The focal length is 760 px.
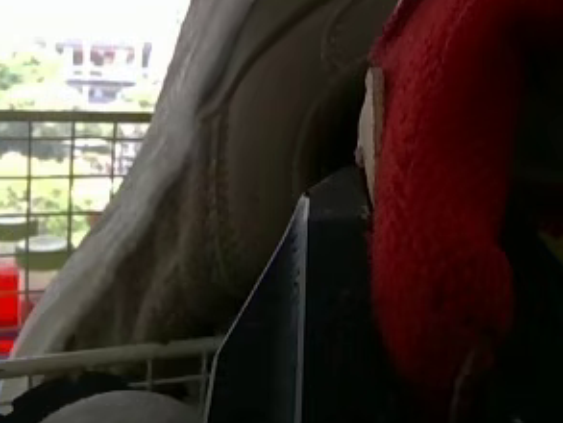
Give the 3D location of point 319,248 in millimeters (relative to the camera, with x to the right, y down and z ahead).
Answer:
(4, 3, 69)

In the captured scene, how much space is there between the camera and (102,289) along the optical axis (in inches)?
6.97

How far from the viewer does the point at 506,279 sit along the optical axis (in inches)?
2.33

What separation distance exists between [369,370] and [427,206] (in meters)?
0.013

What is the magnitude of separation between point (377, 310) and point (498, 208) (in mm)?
13

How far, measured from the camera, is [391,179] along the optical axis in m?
0.062

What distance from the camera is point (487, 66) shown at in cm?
6.1

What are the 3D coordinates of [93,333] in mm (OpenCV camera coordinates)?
(-43, 28, 180)

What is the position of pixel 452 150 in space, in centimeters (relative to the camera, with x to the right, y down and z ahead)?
(1.4, -0.5, 6.0)

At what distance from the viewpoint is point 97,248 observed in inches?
7.26

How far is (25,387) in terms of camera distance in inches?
6.24

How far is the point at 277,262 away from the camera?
0.244ft

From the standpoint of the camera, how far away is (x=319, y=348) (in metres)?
0.062

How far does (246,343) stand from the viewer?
0.220 feet
